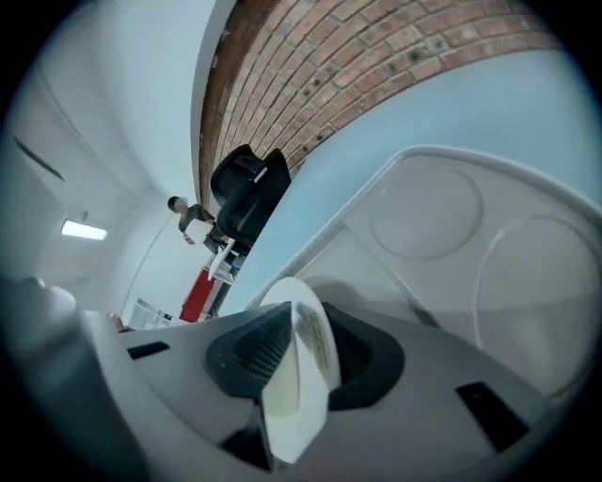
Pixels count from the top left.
Q1. Estimate the real-world distance between the point at column 254, row 285 and the point at column 261, row 222.
A1. Close to 16.3 inches.

Q2. How far from the camera would you say the point at column 223, row 247 is?
A2. It's about 47.9 inches away.

Q3. Give me the depth of the point at column 254, row 285.
A3. About 11.4 inches.

Q4. Does the camera see the point at column 245, row 213 from a shorter distance than the point at column 286, row 206?
A4. No.

Q5. Between the point at column 341, row 297 and the point at column 291, row 141, how much farther out is the latter?
A5. 22.7 inches.

Q6. Distance of the point at column 341, row 297 relative to the point at column 223, row 247?
A6. They're about 52.9 inches apart.

Q7. Does the gap between the lens and the point at column 261, row 222 exceed 50 inches?
A7. No.

Q8. Straight-line distance, the point at column 286, row 206 to the point at column 291, row 141?
A8. About 19.3 inches.

